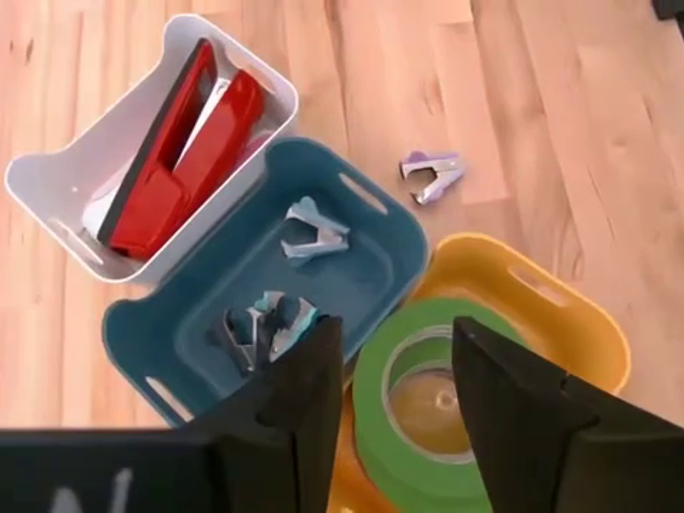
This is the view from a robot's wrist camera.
Which lies at a shorter distance from the camera: the point at column 586, row 375 or the point at column 42, row 319? Answer: the point at column 586, row 375
how far away is the point at column 639, row 282 from the camera in this shot Answer: 374 mm
From where the camera sits, does the point at column 543, row 83 lie nearer than the point at column 683, row 344? (Y/N) Answer: N
How far is the point at column 646, row 134 from where the picture was taken? Answer: 411 mm
